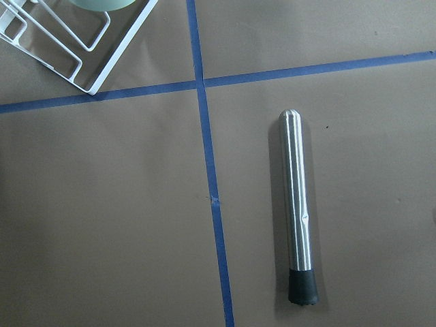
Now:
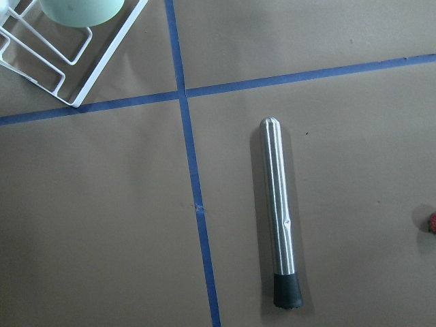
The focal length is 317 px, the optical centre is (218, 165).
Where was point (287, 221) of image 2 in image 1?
[305, 216]
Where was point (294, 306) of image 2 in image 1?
[310, 302]
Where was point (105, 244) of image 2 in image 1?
[119, 235]
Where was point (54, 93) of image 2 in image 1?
[71, 80]
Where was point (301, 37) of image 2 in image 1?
[324, 28]
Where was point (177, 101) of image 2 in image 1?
[195, 90]
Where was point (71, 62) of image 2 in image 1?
[89, 48]
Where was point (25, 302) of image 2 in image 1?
[37, 290]
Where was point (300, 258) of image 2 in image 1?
[317, 254]
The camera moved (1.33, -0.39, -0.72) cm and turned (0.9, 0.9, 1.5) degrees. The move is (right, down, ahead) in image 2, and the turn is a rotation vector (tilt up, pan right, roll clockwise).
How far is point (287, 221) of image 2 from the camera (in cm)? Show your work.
In image 1: (305, 216)
Lens distortion: small
With the camera's turn undone = (305, 216) rotated by (-0.9, -0.9, -1.5) degrees = (301, 219)
Shift in x = 301 - 287 = 14 px
Pixels from centre = 301 - 218 = 83 px
Depth = (focal length * move right - pixels from centre * move ahead) / shift = (317 * 1.33 - 83 * (-0.72)) / 14 = (421.61 - (-59.76)) / 14 = 481.37 / 14 = 34.4 cm
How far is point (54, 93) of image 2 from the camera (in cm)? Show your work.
In image 1: (71, 80)
Lens distortion: small
With the camera's turn undone = (71, 80) rotated by (-0.9, -0.9, -1.5) degrees = (63, 89)
Shift in x = 63 - 54 = 9 px, too small to triangulate
Depth ≈ 36.1 cm
